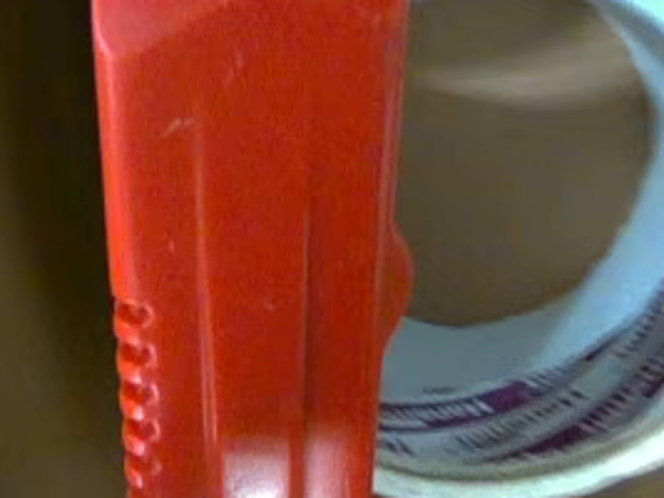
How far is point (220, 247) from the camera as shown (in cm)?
6.9

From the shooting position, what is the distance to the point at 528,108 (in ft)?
0.57

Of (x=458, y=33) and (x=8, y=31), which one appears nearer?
(x=8, y=31)

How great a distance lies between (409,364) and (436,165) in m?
0.04

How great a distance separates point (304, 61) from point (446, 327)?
0.13 m

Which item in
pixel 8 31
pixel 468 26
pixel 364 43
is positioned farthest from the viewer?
pixel 468 26

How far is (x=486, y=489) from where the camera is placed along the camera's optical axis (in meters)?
0.14

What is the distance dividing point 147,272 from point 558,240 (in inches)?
5.22

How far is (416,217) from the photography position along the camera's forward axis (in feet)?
0.60

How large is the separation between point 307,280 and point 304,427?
1.4 cm

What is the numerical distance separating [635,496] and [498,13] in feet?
0.40

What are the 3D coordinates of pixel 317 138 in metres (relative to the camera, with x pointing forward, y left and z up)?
(0.067, 0.001, 0.009)

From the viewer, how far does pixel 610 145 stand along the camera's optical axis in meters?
0.18

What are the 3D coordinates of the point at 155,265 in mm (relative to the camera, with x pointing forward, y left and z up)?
(69, 15, -1)

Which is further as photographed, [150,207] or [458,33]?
[458,33]

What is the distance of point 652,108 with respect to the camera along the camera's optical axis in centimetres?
17.4

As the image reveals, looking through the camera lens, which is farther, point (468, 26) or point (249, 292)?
point (468, 26)

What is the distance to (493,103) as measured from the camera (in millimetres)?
175

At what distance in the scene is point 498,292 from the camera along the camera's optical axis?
188 millimetres

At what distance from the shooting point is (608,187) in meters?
0.18

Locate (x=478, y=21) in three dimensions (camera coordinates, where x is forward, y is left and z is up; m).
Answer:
(0.170, -0.029, 0.046)

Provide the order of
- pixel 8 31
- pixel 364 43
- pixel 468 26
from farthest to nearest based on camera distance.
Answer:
pixel 468 26 > pixel 8 31 > pixel 364 43

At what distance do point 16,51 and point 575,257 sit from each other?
0.13 metres
